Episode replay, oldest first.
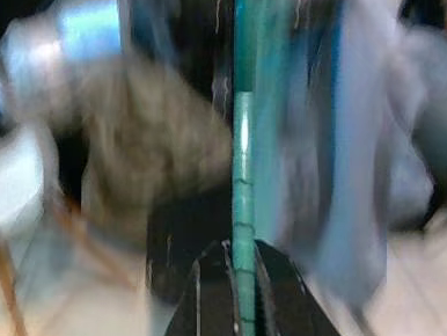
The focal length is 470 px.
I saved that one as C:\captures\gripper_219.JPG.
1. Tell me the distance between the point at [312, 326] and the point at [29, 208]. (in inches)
The point at [312, 326] and the point at [29, 208] sit about 35.9 in from each other.
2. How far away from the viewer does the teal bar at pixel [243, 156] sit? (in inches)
From where the picture was taken, the teal bar at pixel [243, 156] is about 3.8 in away.
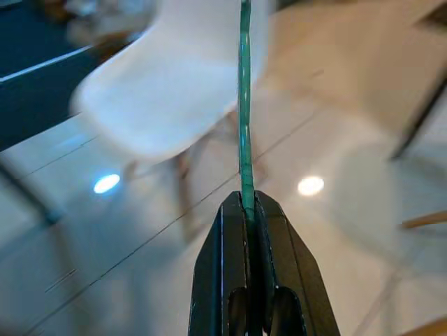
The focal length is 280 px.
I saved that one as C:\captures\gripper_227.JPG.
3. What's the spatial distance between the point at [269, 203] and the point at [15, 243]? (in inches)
The real-world distance between the point at [269, 203] and the point at [15, 243] is approximately 39.4 in.
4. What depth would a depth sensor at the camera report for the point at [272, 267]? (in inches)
The z-distance from the camera to the point at [272, 267] is 2.7 in.
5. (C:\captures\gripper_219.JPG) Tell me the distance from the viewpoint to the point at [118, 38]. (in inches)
In camera coordinates, the point at [118, 38] has a depth of 11.3 in.
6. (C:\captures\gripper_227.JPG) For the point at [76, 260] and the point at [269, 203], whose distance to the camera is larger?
Of the point at [76, 260] and the point at [269, 203], the one with the larger depth is the point at [76, 260].
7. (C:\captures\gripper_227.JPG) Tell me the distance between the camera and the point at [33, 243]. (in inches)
The range from the camera to the point at [33, 243] is 32.8 in.
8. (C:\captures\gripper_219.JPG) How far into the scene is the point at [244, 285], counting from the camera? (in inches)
The scene depth at the point at [244, 285] is 3.3 in.
